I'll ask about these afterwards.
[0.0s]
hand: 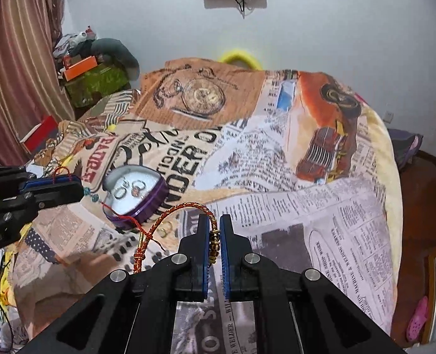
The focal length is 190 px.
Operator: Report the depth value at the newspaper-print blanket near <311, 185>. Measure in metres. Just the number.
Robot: 0.270
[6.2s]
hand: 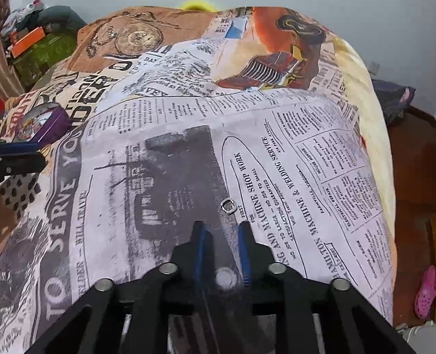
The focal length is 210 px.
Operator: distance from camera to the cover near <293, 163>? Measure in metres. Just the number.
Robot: 0.163
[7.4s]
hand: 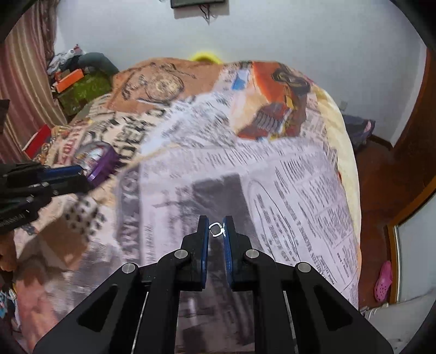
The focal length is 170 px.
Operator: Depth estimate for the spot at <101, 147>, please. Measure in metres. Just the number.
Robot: 0.246
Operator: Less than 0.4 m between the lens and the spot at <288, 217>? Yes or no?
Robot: yes
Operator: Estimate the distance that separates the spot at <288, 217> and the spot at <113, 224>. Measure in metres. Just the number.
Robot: 0.186
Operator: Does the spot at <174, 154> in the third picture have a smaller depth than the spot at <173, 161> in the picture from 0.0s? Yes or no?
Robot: yes
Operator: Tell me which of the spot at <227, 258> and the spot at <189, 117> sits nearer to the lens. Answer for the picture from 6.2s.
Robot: spot at <227, 258>
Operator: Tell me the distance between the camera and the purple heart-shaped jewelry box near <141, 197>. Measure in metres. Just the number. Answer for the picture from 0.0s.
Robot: 0.258
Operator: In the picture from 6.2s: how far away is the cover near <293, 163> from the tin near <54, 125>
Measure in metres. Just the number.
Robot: 0.270
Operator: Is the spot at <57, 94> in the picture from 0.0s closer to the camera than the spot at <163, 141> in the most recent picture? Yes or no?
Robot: no
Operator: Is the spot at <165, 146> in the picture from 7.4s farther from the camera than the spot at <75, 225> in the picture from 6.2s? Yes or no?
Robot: yes
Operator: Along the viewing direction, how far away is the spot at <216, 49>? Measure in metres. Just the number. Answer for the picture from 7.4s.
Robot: 0.998
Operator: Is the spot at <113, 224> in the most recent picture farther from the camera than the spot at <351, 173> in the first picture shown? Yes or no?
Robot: no
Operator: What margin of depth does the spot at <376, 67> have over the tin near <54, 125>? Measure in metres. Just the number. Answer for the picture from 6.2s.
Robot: 0.803
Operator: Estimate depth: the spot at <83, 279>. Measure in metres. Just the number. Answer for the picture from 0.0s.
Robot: 0.156
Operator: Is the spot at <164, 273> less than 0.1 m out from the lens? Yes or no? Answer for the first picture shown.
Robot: yes
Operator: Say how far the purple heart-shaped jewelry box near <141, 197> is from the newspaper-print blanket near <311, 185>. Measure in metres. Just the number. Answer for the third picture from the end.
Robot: 0.249
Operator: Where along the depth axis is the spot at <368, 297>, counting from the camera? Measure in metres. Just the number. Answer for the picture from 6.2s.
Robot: 0.093
